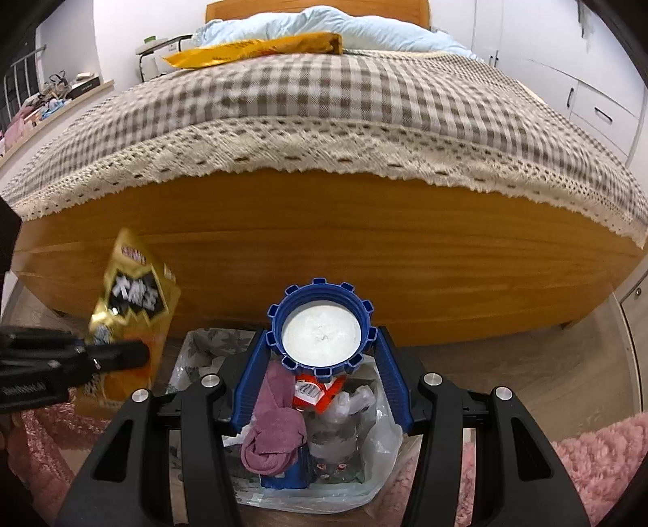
Measure the straight-line distance from the wooden footboard near (364, 251) to the bin near (385, 437). In meters, please.
0.189 metres
Next, the distance between point (354, 212) and the wrapper near (134, 292). In meters, please.
0.163 metres
Is the wrapper near (134, 292) farther from the camera than the bin near (385, 437)?
nope
